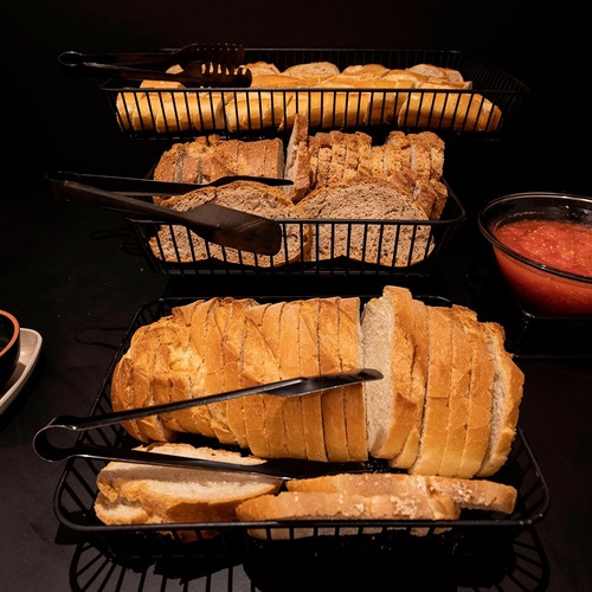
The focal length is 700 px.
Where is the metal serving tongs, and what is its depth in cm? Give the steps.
Pixel: (199, 463)
Endpoints: (33, 446), (381, 375)
Size in pixels = √((381 − 33)² + (446 − 375)²) = 355 px
Physical size ≈ 27.0 cm
Distance = focal length × physical size / size in pixels = 700 × 27.0 / 355 = 53.2 cm
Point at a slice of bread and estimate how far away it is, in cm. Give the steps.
Pixel: (414, 487)
Endpoints: (289, 482), (516, 496)
Size in pixels = √((516 − 289)² + (496 − 482)²) = 227 px
Physical size ≈ 16.7 cm
Distance = focal length × physical size / size in pixels = 700 × 16.7 / 227 = 51.5 cm
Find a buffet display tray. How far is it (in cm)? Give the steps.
Pixel: (321, 529)
Endpoints: (58, 487), (531, 526)
Size in pixels = √((531 − 58)² + (526 − 487)²) = 475 px
Physical size ≈ 36.0 cm
Distance = focal length × physical size / size in pixels = 700 × 36.0 / 475 = 53.1 cm
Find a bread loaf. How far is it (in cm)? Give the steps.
Pixel: (342, 424)
Endpoints: (118, 364), (520, 396)
Size in pixels = √((520 − 118)² + (396 − 364)²) = 403 px
Physical size ≈ 32.6 cm
Distance = focal length × physical size / size in pixels = 700 × 32.6 / 403 = 56.6 cm
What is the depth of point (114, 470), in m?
0.55
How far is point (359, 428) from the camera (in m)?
0.56
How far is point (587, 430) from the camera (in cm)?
64.9
